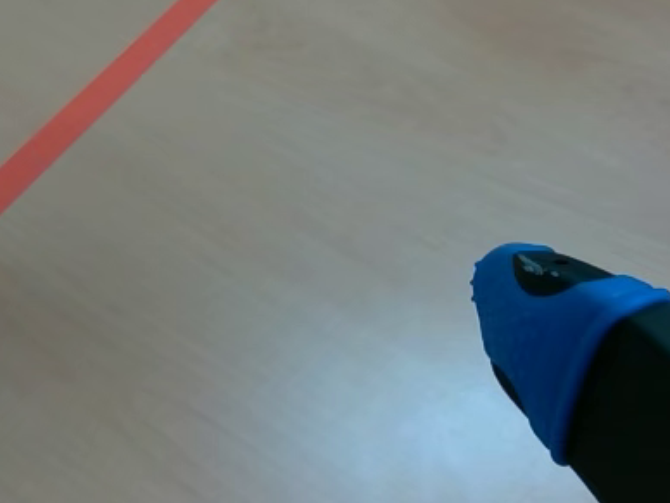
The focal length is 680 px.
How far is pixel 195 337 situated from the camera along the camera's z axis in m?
0.317

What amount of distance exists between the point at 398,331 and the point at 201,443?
4.35 inches

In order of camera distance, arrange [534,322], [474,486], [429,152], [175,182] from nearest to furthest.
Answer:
[534,322] < [474,486] < [175,182] < [429,152]

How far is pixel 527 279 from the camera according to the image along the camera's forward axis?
0.101 m

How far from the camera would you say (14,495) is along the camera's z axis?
0.866 feet

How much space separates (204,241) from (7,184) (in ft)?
0.355

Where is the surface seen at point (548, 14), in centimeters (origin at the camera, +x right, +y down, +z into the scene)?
(15.1, -16.8, 49.6)

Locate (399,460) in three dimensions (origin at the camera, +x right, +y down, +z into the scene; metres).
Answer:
(0.028, 0.093, 0.306)

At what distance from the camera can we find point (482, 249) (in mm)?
377

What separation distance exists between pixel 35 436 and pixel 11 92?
0.666ft

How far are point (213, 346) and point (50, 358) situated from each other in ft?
0.244

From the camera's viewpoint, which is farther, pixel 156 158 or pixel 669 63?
pixel 669 63

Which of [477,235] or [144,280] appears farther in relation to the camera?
[477,235]

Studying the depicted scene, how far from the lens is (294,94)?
0.410 m

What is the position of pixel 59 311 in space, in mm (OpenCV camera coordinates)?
(-130, 29, 309)

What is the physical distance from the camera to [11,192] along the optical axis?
0.336m

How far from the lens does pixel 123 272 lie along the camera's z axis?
0.326 m

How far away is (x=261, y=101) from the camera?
40.3 centimetres

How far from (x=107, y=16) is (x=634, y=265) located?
0.348 metres

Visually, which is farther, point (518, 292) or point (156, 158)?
point (156, 158)

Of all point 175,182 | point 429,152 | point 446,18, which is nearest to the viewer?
point 175,182

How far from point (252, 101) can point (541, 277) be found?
0.326 meters

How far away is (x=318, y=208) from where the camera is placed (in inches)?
14.54
